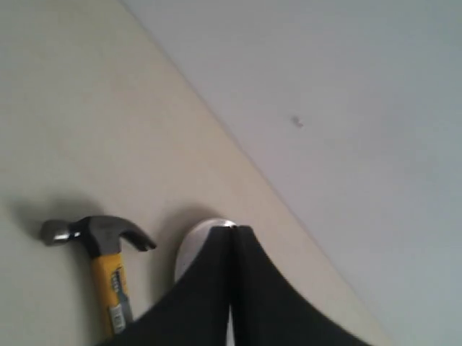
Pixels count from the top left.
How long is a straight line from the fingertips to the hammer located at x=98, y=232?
About 25.1 cm from the hammer located at x=98, y=232.

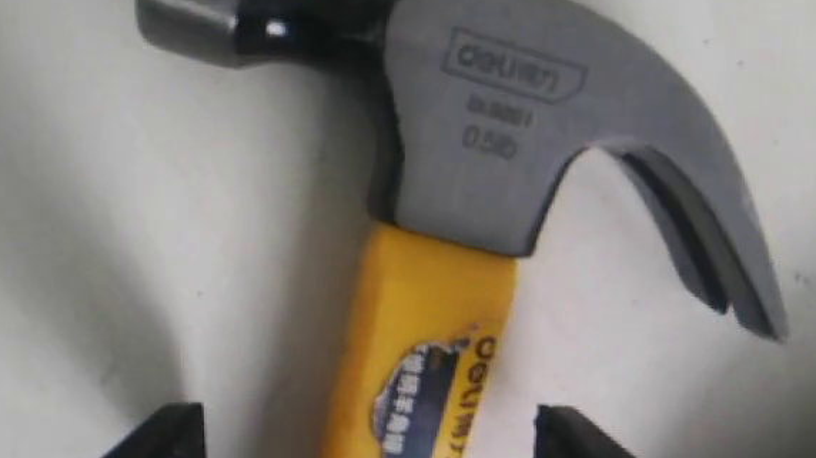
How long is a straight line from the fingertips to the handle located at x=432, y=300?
About 3.1 cm from the handle located at x=432, y=300.

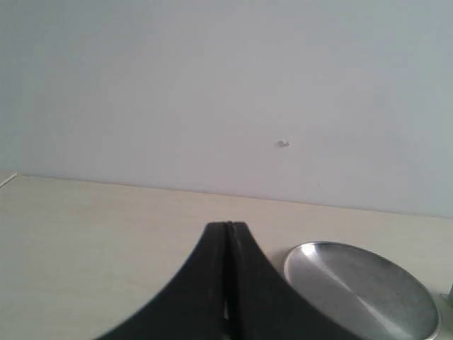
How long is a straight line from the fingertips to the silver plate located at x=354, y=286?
About 42.8 cm from the silver plate located at x=354, y=286.

